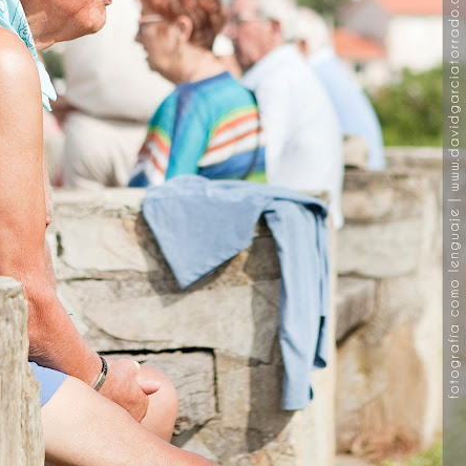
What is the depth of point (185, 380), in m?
6.82
